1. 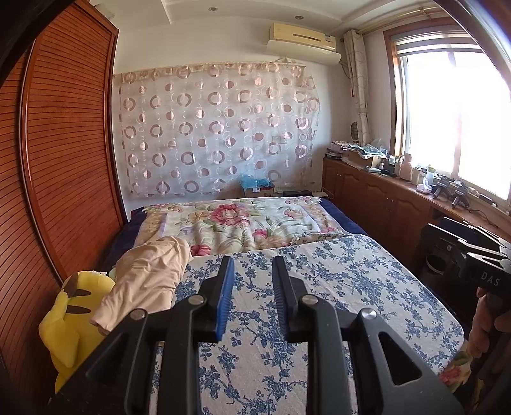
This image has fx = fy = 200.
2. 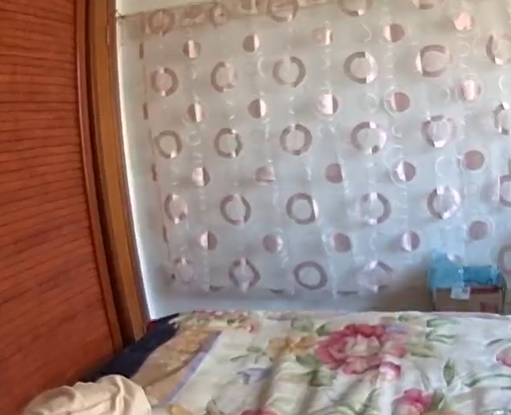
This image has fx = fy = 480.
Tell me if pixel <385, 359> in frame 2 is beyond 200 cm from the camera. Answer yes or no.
No.

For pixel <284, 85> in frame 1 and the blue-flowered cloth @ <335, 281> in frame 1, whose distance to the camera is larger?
Pixel <284, 85> in frame 1.

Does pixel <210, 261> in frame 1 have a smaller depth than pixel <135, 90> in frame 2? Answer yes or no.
Yes.

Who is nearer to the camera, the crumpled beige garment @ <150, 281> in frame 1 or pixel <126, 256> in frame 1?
The crumpled beige garment @ <150, 281> in frame 1.

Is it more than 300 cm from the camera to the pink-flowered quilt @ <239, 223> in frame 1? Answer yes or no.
No.

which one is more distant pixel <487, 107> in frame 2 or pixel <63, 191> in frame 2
Pixel <487, 107> in frame 2.

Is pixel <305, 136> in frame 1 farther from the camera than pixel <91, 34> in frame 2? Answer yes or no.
Yes.

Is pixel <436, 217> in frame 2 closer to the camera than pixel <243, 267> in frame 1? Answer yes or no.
No.

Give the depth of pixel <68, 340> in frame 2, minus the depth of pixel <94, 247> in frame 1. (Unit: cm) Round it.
47 cm.

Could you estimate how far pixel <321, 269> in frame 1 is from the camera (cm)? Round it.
Around 43 cm.

